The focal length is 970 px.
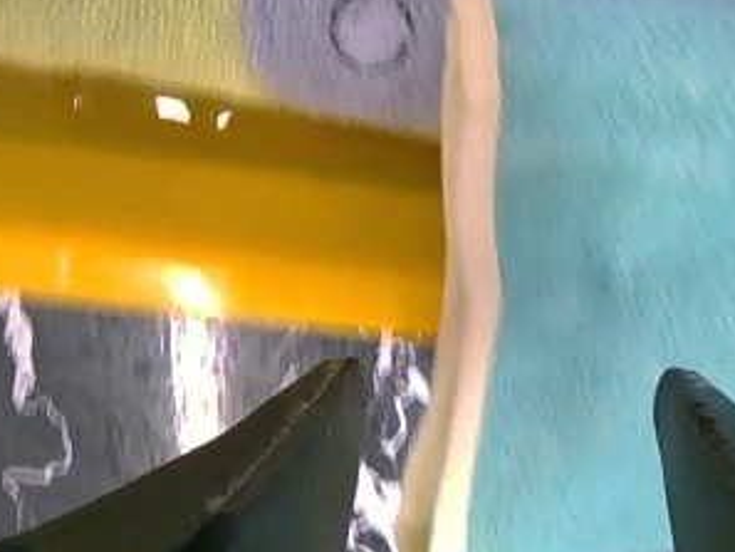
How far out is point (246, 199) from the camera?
0.594 feet

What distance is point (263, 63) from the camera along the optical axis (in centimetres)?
17.6

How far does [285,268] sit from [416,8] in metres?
0.05

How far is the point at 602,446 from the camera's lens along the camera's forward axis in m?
0.17

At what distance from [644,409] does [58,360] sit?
0.15m

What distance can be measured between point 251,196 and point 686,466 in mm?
95

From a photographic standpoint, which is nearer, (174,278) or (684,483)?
(684,483)

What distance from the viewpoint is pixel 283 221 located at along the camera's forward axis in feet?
0.59

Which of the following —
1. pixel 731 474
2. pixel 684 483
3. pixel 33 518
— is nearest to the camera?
pixel 731 474

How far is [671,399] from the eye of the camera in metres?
0.13

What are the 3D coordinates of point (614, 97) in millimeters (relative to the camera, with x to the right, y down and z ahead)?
(39, -28, 147)

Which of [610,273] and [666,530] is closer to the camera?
[610,273]

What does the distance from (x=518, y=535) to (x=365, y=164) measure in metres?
0.07

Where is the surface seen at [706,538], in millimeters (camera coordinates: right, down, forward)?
(39, 31, 108)

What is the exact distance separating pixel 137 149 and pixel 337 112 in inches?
1.49

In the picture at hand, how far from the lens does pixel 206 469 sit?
101mm

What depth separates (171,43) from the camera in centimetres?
17.5

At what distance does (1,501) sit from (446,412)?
147 millimetres

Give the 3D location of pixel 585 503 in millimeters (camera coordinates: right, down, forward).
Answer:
(40, 42, 175)

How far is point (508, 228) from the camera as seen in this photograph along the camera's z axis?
15.3 cm

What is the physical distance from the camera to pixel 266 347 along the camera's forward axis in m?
0.25

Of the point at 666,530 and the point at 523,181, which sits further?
the point at 666,530

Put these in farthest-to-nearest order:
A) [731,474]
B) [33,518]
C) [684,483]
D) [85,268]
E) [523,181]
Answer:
[33,518] → [85,268] → [523,181] → [684,483] → [731,474]
